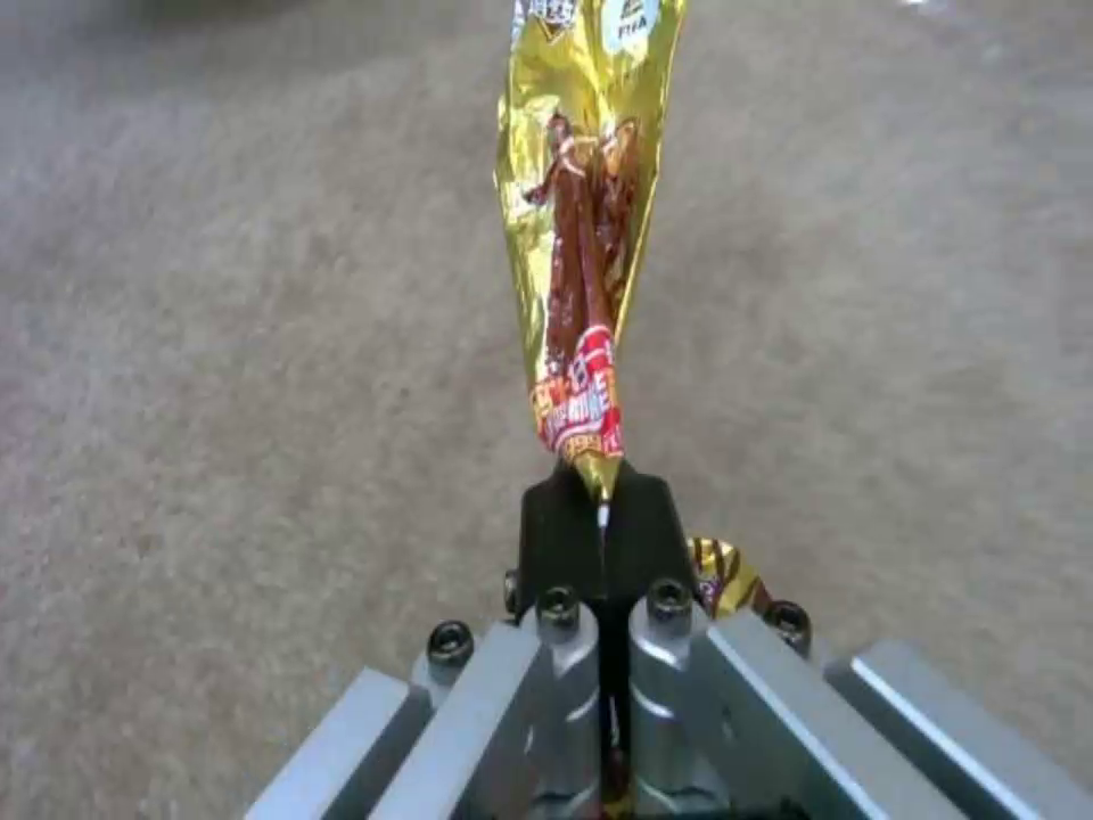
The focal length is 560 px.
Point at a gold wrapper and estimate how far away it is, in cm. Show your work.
Location: (590, 60)
Edge pixels: (505, 230), (644, 250)
Apparent span = sqrt((644 - 505)**2 + (250 - 230)**2) = 140 px
Actual span ~ 3.6 cm
Depth = focal length * actual span / apparent span = 560 * 3.6 / 140 = 14.4 cm
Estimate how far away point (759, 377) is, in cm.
22.8
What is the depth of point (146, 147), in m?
0.303
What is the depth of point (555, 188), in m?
0.142
